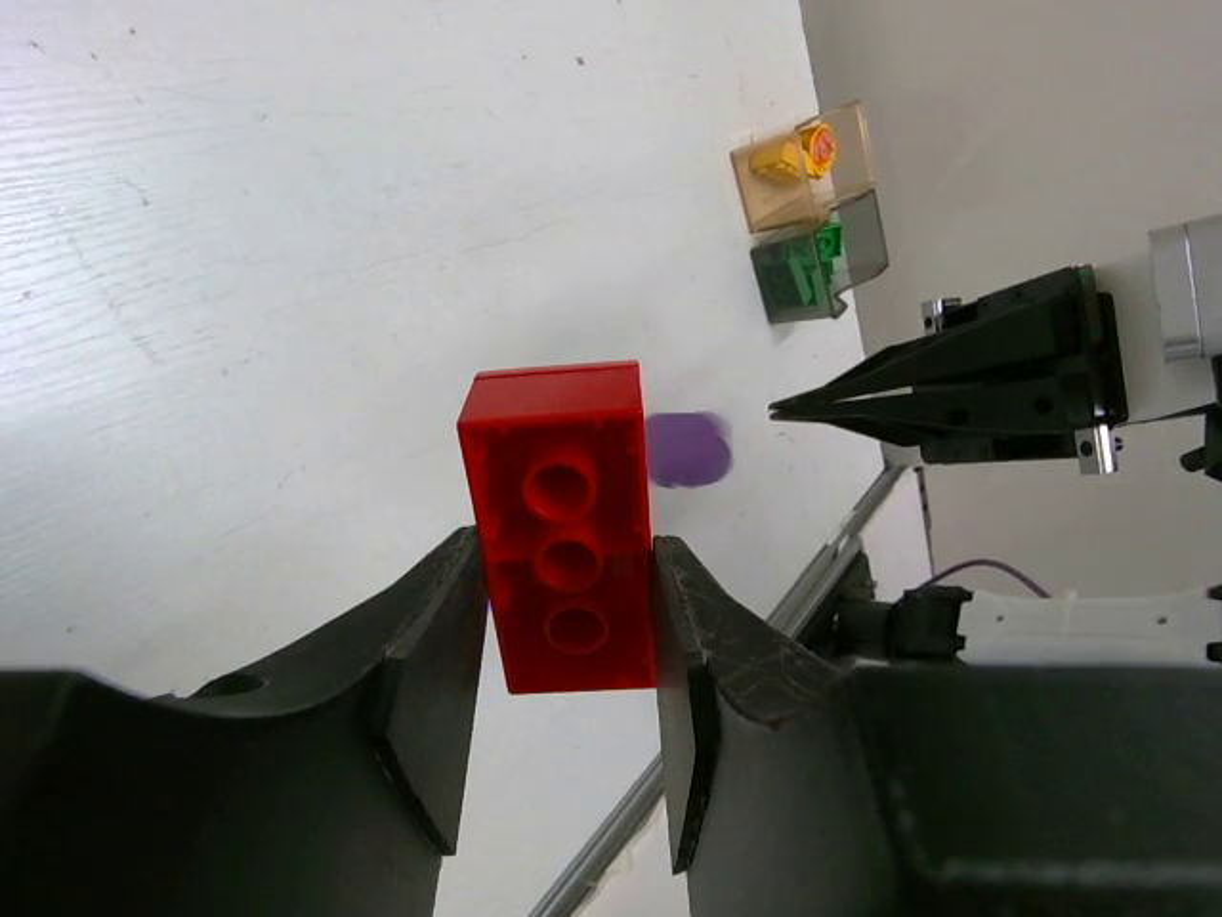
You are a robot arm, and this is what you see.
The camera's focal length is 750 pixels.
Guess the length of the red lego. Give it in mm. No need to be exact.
66

